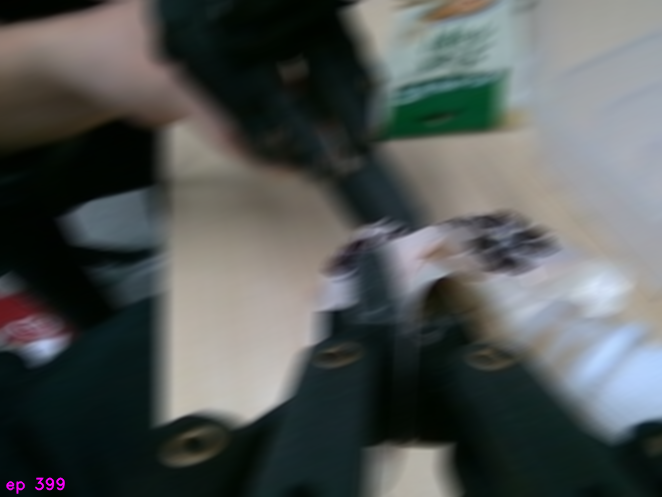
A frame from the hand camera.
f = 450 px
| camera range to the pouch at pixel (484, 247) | 11.0 centimetres |
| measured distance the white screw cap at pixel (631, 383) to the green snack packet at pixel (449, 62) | 28.1 centimetres |
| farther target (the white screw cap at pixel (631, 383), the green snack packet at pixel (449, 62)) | the green snack packet |
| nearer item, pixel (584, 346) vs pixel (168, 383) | pixel (584, 346) |
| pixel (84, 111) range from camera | 26.3 centimetres |
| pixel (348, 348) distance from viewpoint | 7.2 centimetres |
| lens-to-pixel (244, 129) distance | 17.0 centimetres |
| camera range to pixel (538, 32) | 20.3 centimetres |
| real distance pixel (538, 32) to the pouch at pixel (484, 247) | 14.8 centimetres |
